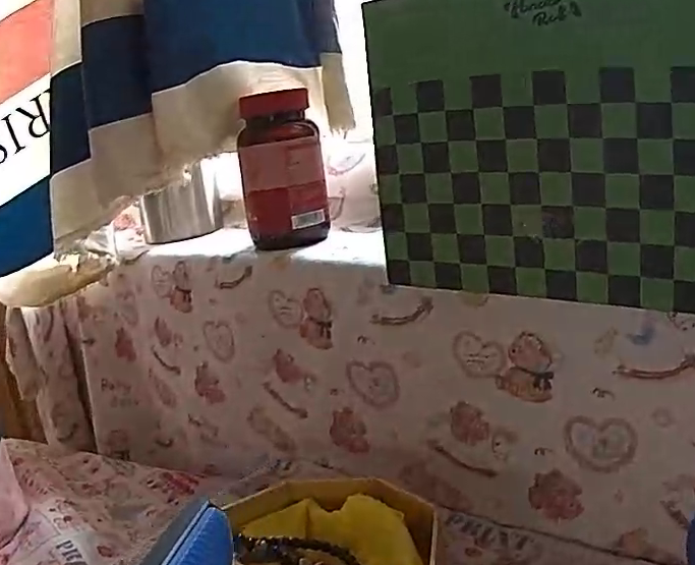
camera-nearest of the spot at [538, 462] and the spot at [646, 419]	the spot at [646, 419]
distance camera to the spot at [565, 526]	29.9cm
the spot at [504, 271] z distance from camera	25.7cm
